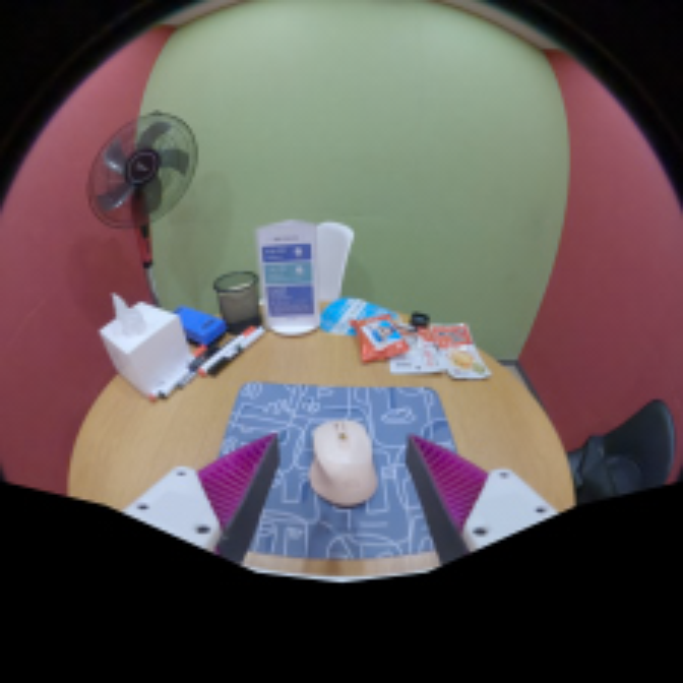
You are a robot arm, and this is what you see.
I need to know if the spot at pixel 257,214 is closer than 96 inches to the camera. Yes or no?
Yes.
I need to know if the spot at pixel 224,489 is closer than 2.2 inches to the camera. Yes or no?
No.
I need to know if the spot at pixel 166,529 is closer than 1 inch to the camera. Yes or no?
No.
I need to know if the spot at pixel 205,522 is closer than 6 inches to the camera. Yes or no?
Yes.
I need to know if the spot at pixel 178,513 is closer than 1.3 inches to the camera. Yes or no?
No.
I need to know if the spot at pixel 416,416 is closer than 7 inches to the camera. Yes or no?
No.
